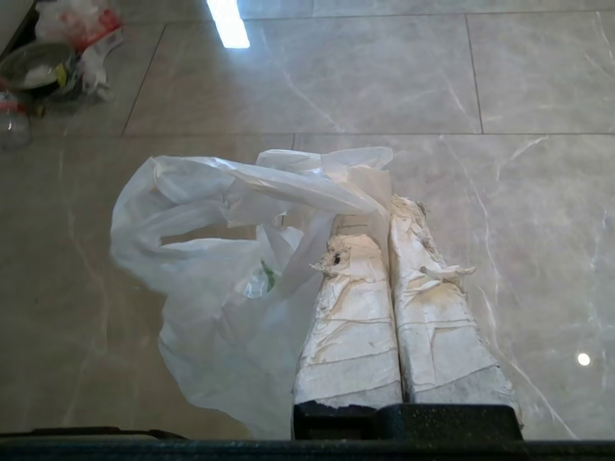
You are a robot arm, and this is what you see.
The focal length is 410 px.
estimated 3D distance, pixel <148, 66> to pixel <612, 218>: 1.13 m
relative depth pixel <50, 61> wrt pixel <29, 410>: 0.33 m
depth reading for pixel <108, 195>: 0.91 m
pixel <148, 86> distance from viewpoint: 1.07 m
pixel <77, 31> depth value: 1.09 m
